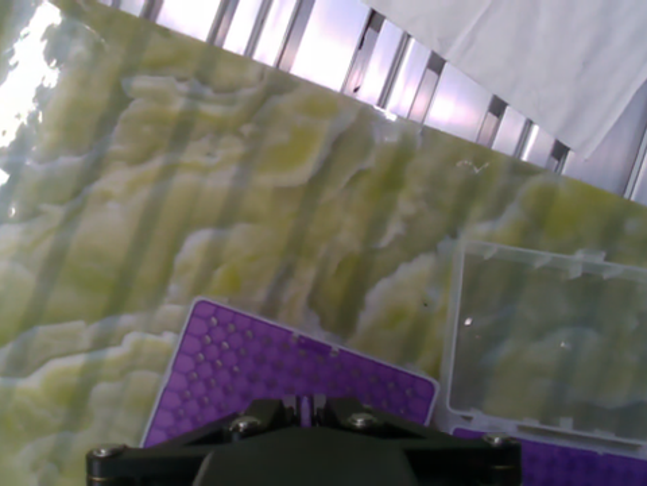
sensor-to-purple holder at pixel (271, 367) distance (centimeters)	28.6
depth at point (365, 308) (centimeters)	33.2
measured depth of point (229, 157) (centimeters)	33.5
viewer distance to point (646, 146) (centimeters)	33.9
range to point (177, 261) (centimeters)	33.3
